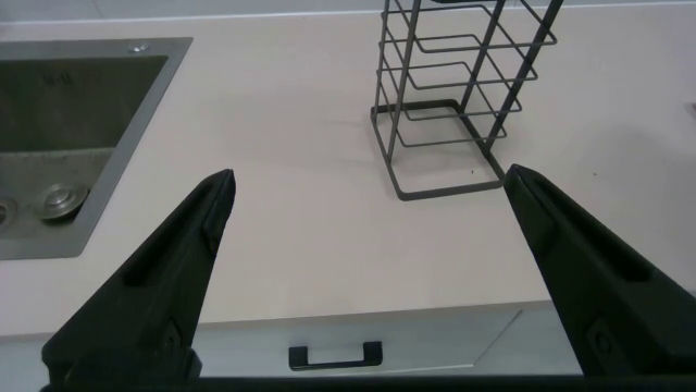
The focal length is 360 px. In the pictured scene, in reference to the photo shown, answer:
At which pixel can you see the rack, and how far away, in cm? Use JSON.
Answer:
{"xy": [457, 98], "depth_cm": 48.3}

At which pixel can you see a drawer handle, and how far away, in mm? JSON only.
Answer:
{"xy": [334, 356], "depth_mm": 365}

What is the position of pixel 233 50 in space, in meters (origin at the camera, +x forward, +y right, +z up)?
(0.577, -0.187, 0.240)

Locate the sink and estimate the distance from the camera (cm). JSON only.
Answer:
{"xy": [65, 120], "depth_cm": 59.9}

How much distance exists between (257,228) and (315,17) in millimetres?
497

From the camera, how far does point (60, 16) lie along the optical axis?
63.1 centimetres

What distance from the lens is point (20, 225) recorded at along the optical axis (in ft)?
1.765

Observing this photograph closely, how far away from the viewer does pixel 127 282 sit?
7.8cm

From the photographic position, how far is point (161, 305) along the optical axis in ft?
0.242

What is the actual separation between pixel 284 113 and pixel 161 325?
407 mm

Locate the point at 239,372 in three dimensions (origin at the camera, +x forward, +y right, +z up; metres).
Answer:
(0.389, -0.119, -0.194)

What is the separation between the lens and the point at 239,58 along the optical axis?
55.9 cm

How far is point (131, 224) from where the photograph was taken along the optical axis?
330 mm

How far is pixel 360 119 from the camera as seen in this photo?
0.445m

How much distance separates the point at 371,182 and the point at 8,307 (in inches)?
12.72

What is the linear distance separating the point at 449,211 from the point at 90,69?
0.586 metres

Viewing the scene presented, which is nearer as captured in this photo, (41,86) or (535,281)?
(535,281)

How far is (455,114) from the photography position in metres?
0.428

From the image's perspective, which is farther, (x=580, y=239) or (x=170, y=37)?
(x=170, y=37)

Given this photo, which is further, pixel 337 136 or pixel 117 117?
pixel 117 117
